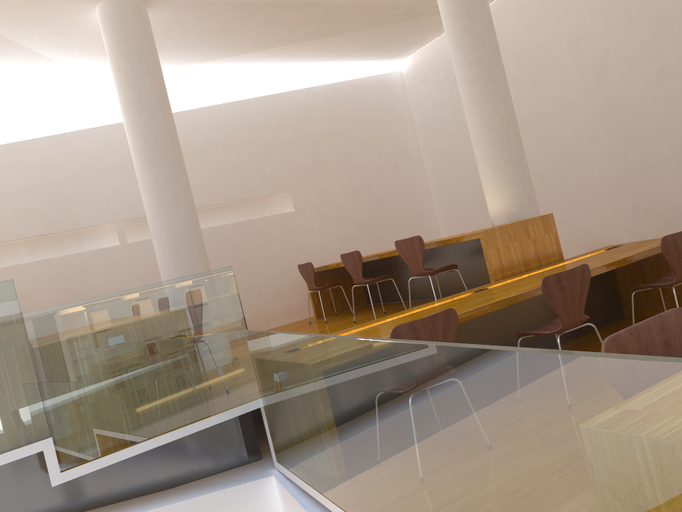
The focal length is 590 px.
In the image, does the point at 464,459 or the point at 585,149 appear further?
the point at 585,149

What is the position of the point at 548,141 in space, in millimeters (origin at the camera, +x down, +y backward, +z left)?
(-1304, -6740, -2368)

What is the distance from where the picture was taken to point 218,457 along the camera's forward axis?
11.3 feet

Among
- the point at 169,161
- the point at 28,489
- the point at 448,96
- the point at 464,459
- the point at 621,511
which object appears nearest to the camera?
the point at 621,511

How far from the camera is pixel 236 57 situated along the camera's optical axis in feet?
22.6

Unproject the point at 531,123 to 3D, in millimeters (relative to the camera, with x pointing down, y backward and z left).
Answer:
(-1542, -6889, -2226)

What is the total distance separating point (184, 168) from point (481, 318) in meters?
2.86

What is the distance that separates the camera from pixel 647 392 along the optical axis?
0.99 metres

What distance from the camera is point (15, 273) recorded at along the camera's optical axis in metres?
6.10

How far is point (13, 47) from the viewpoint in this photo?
5541mm

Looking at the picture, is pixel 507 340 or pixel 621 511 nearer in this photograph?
pixel 621 511

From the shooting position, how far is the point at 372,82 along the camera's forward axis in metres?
8.47

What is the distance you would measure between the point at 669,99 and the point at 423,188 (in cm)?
373

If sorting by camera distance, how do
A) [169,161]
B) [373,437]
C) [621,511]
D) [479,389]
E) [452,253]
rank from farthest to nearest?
[452,253] → [169,161] → [373,437] → [479,389] → [621,511]

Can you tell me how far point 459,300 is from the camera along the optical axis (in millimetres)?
3712

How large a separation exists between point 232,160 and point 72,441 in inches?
195

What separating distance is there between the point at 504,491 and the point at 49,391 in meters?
2.26

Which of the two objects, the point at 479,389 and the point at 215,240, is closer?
the point at 479,389

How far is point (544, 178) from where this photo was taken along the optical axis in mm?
6898

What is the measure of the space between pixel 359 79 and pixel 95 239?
4.18 metres

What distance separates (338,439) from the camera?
2.37 metres

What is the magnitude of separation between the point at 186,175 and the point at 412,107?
449 cm

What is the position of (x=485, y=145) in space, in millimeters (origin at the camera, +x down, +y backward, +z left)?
(-977, -5206, -1277)
